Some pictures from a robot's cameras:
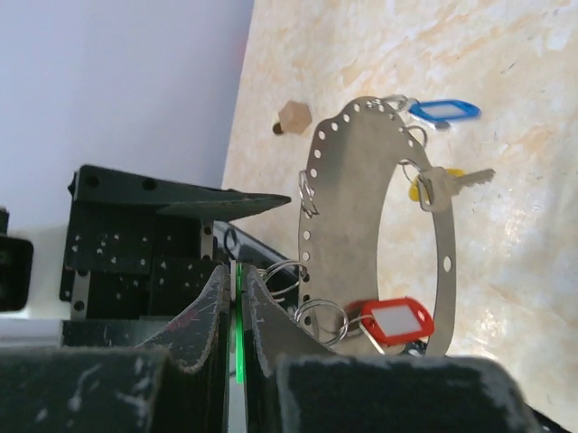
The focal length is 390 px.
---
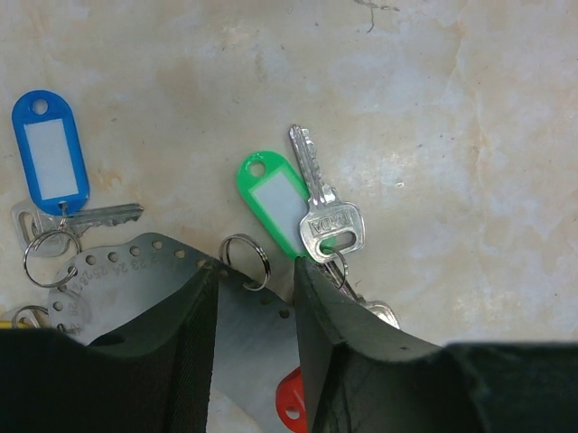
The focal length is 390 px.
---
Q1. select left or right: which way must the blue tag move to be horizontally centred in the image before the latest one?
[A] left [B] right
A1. A

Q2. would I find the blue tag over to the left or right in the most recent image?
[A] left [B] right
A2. A

